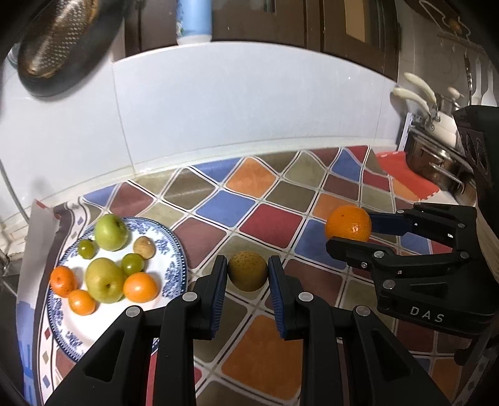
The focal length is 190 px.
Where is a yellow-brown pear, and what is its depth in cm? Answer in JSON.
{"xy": [248, 271], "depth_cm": 11.2}
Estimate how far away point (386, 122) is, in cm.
39.9
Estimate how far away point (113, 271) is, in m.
0.15
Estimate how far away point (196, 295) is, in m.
0.08
